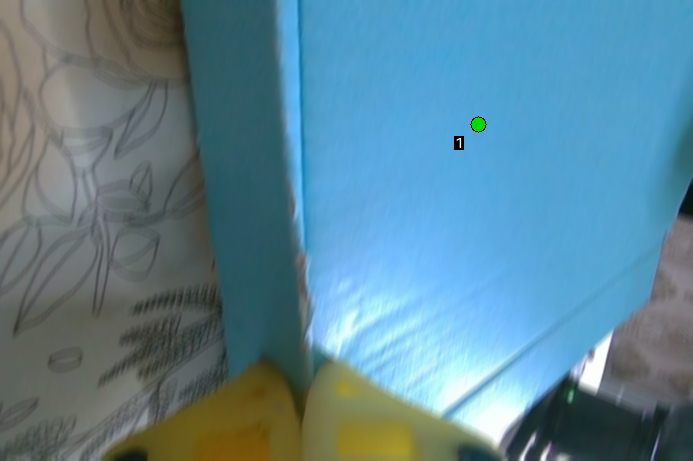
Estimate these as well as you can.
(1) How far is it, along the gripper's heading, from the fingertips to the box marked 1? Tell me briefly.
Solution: About 4.2 cm, forward only.
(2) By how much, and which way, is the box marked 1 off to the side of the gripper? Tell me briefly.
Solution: Something like 4.1 cm right.
